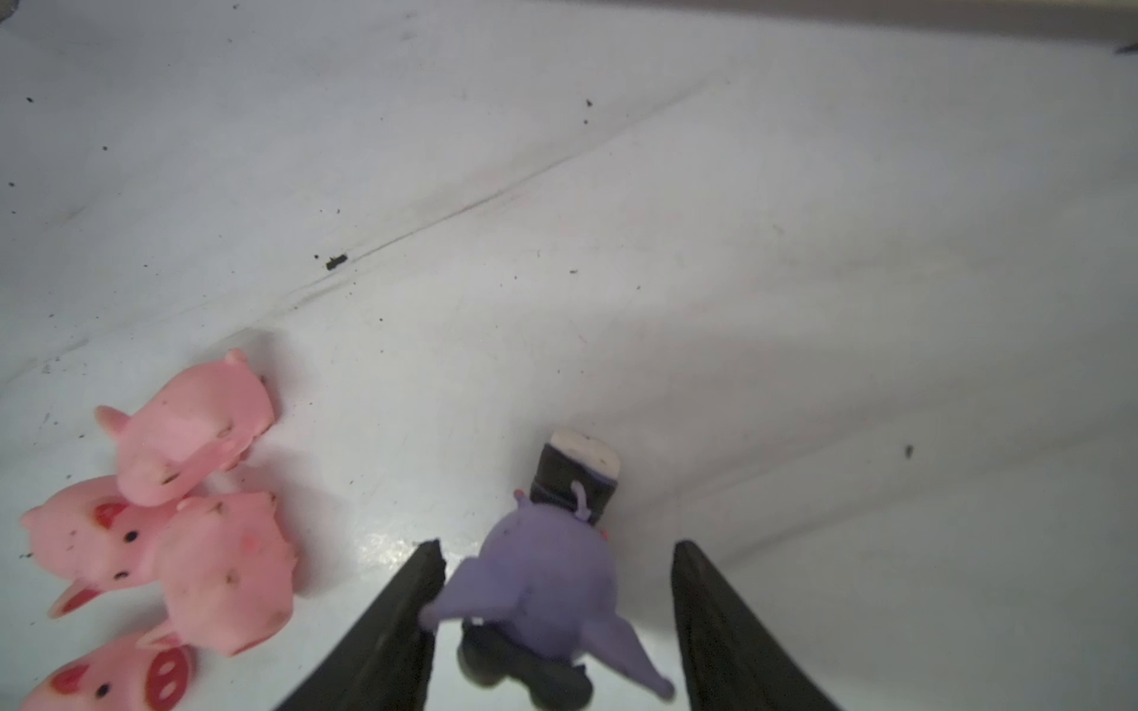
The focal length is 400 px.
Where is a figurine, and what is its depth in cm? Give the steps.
Pixel: (191, 433)
Endpoints: (168, 382), (208, 474)
Apparent size = sqrt((208 - 168)^2 + (474 - 382)^2) = 100 px
Physical size ≈ 3.2 cm
Depth = focal length * physical size / apparent size = 400 * 3.2 / 100 = 12.8 cm
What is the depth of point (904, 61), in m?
0.117
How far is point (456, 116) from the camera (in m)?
0.140
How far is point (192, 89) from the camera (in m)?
0.161
